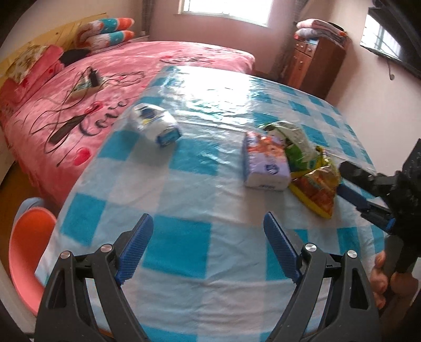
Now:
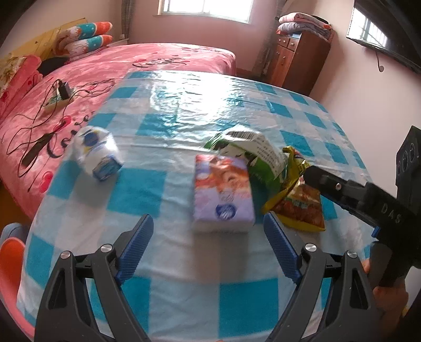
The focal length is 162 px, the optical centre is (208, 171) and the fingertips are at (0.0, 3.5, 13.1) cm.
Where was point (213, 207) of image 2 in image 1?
[263, 164]
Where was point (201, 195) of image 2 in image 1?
[253, 157]
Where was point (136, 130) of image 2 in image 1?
[187, 111]
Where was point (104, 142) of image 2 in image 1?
[162, 116]
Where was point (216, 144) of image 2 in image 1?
[265, 127]
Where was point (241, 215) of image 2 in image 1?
[282, 172]
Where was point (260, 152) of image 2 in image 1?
[295, 140]
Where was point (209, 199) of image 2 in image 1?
[260, 160]
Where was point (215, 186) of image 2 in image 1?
[263, 152]
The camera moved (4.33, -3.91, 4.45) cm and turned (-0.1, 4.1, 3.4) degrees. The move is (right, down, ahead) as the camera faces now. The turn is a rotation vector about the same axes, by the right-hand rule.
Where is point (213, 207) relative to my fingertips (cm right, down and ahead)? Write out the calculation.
Same point in image 1: (263, 164)
Lens distortion: small
Without the rotation = (263, 164) rotated by (0.1, -4.1, -3.4) degrees = (250, 161)
Shift in y = 161 - 207 = -46 px
Pixels from centre = 161 - 171 = -10 px
Depth = (focal length · move down - pixels from centre · move ahead) / shift = (162 · (-3.91) - (-10) · 4.45) / (-46) = (-633.42 - (-44.5)) / (-46) = -588.92 / (-46) = 12.8 cm
Right of the camera = (x - centre x) · depth / focal length = (213 - 208) · 12.8 / 162 = 0.4 cm
Down from the camera = (y - centre y) · depth / focal length = (207 - 171) · 12.8 / 162 = 2.8 cm
From the fingertips = (right, down, depth) - fingertips = (0.4, 2.8, 12.8) - (0.0, 3.5, 13.1) = (0.4, -0.7, -0.3) cm
Would closing now pinch that exact spot? yes
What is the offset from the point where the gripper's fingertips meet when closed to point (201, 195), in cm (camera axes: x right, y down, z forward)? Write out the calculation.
Same point in image 1: (253, 157)
Lens distortion: small
Without the rotation = (253, 157) rotated by (0.1, -4.1, -3.4) degrees = (240, 155)
Shift in y = 155 - 195 = -40 px
Pixels from centre = 155 - 171 = -16 px
Depth = (focal length · move down - pixels from centre · move ahead) / shift = (162 · (-3.91) - (-16) · 4.45) / (-40) = (-633.42 - (-71.2)) / (-40) = -562.22 / (-40) = 14.1 cm
Right of the camera = (x - centre x) · depth / focal length = (201 - 208) · 14.1 / 162 = -0.6 cm
Down from the camera = (y - centre y) · depth / focal length = (195 - 171) · 14.1 / 162 = 2.1 cm
From the fingertips = (right, down, depth) - fingertips = (-0.6, 2.1, 14.1) - (0.0, 3.5, 13.1) = (-0.6, -1.4, 1.0) cm
Would closing now pinch that exact spot? maybe
